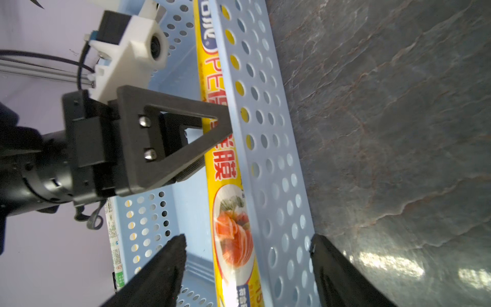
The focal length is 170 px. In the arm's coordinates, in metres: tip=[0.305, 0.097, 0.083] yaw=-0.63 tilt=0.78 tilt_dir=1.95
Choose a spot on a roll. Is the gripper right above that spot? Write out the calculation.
Roll: pixel (231, 212)
Where the gripper would land: (299, 207)
Offset right in the picture ≈ -0.018 m
Offset up in the picture ≈ 0.011 m (as if seen from straight overhead; perspective puts the point's pixel below the landing spot)
Picture right, in the arm's axes = (cos(yaw), sin(yaw)) = (cos(-0.63), sin(-0.63)) = (0.808, -0.589)
Picture up, in the arm's axes = (-sin(yaw), cos(yaw)) = (0.589, 0.808)
Move = offset right × picture right + offset up × picture up = -0.018 × (0.808, -0.589) + 0.011 × (0.589, 0.808) = (-0.008, 0.019) m
Target = tip + move = (0.305, 0.097) + (-0.008, 0.019) = (0.297, 0.116) m
Distance to move = √((-0.008)² + 0.019²) = 0.021 m
Lined up (within 0.02 m)? 0.021 ≥ 0.02, so no
